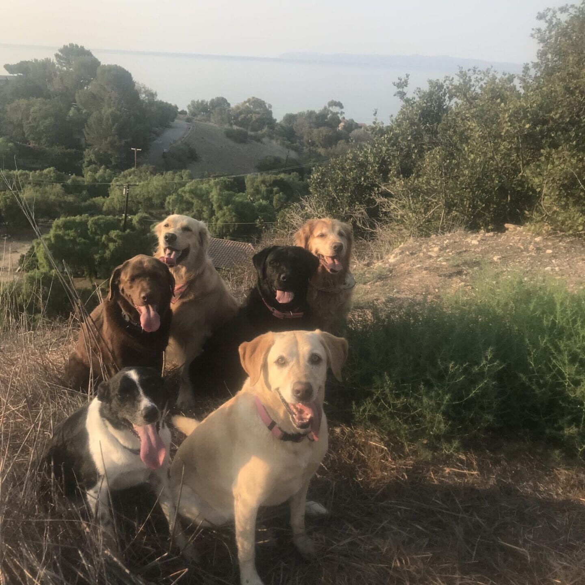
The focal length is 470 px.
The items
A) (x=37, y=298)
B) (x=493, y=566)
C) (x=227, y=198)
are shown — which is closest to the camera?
(x=493, y=566)

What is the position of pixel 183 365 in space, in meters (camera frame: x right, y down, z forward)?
(-1.04, 0.69, 4.40)

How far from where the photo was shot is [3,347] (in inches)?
181

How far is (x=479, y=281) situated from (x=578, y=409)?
82.7 inches

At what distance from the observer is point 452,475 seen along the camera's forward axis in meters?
3.35

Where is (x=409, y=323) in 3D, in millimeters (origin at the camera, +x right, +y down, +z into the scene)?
(971, 261, 3854)

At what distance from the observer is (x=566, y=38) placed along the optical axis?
12.6 m

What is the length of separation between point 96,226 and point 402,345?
24.7m

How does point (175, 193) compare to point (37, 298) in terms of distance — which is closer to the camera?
point (37, 298)

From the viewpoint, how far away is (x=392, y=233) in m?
12.9

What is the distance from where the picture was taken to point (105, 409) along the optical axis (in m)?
2.49

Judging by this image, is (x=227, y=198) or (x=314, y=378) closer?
(x=314, y=378)

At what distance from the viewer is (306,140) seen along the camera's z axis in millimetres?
62438

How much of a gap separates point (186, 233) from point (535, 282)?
11.6 feet

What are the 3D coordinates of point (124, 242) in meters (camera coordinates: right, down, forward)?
(-8.84, -2.65, 24.53)

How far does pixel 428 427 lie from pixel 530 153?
33.1 feet

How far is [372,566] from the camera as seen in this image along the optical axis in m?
2.66

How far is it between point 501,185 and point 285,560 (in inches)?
427

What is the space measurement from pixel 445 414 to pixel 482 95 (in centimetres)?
1155

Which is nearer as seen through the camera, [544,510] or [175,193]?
[544,510]

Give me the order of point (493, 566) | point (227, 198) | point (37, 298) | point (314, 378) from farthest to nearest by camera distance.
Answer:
point (227, 198)
point (37, 298)
point (493, 566)
point (314, 378)

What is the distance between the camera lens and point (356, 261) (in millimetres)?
10727

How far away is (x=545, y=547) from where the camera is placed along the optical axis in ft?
9.37
